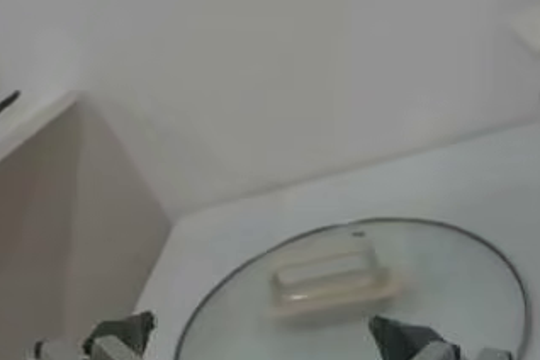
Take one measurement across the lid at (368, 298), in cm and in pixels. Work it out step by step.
Physical size ≈ 27.8 cm
Edges: (206, 298), (527, 298)
Size in pixels = 527 - 206 = 321 px
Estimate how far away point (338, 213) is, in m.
0.60
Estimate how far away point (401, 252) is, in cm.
50.2
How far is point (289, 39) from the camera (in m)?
0.63
